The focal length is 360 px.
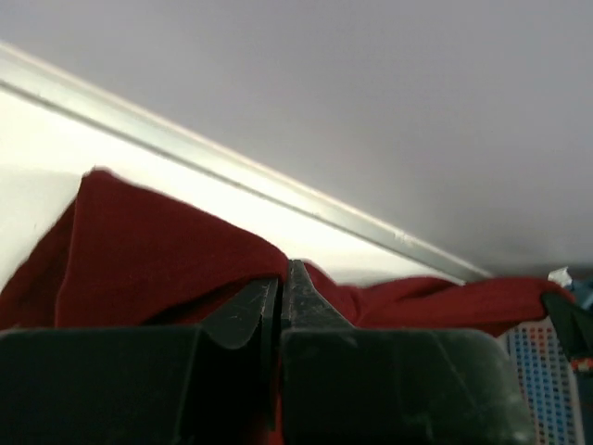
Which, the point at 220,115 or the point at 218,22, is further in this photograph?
the point at 220,115

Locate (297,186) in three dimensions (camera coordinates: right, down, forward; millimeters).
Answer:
(-1, -46, 411)

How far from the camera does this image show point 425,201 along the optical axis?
1.342ft

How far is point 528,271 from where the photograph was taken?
0.585 metres

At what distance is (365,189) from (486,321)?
21.5 centimetres

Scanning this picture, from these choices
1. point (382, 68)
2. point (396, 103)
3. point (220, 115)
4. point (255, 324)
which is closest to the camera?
point (255, 324)

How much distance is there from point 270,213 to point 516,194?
247 millimetres

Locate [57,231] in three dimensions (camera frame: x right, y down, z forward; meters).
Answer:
(-0.162, 0.002, 0.242)

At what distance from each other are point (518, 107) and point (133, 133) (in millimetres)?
297

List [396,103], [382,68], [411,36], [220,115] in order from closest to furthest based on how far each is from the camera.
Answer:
[411,36], [382,68], [396,103], [220,115]

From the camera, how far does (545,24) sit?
0.187 m

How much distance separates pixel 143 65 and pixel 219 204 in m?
0.126

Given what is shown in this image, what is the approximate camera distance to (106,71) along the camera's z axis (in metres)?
0.275

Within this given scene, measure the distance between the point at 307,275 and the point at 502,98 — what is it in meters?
0.208

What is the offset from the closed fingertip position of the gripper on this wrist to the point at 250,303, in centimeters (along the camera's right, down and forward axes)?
(-0.7, 0.4, -5.4)

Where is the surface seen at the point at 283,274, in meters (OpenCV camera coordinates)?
(-0.005, 0.016, 0.127)

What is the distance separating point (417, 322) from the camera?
418 mm

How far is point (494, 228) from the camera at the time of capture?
1.470ft

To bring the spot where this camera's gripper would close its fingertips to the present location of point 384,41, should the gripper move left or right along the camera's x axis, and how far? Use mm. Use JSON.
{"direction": "right", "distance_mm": 57}

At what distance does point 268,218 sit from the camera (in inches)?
14.28

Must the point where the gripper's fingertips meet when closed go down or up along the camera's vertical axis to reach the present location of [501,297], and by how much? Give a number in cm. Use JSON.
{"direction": "down", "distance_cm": 6.7}

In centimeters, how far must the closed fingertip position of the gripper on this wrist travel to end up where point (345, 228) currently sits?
29.9

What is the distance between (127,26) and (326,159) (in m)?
0.197

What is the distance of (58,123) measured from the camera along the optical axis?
10.45 inches

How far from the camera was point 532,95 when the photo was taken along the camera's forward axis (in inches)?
9.21

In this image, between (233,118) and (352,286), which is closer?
(233,118)

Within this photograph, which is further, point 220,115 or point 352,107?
point 220,115
